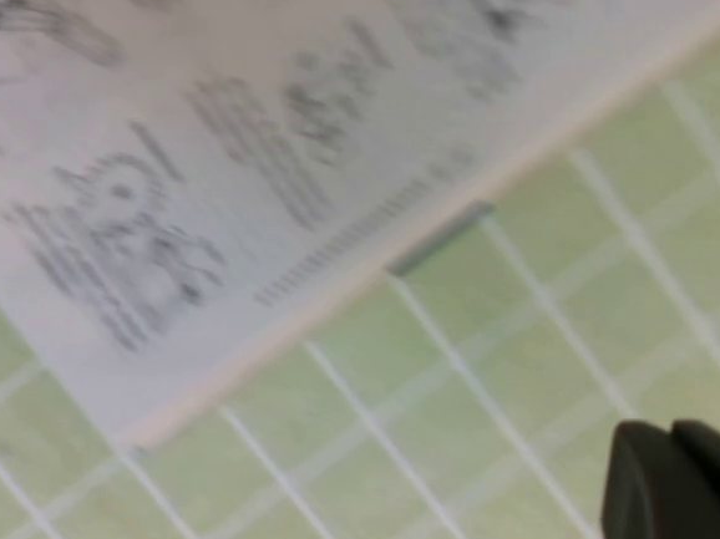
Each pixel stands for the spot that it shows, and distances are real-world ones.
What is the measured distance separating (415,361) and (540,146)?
8.9 cm

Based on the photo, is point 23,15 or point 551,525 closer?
point 23,15

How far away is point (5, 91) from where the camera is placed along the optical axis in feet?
0.85

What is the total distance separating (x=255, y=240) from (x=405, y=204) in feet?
0.18

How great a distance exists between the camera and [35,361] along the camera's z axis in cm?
27.3

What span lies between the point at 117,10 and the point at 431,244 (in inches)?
5.26

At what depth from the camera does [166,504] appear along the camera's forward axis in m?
0.28

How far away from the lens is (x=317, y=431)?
0.28 meters

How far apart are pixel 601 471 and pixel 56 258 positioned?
0.21 m

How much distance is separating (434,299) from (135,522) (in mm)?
136

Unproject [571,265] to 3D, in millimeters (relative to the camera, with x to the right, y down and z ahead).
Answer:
(77, -1, 277)

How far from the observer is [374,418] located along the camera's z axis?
10.99 inches

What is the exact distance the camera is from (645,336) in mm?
281

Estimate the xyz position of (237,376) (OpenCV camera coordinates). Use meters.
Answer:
(-0.044, 0.038, 0.269)

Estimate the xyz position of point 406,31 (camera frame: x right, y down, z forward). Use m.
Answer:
(0.016, -0.082, 0.260)

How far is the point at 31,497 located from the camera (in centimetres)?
27.5

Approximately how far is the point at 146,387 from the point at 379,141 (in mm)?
118

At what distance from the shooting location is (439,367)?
27.8cm

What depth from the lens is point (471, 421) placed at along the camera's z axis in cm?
28.1
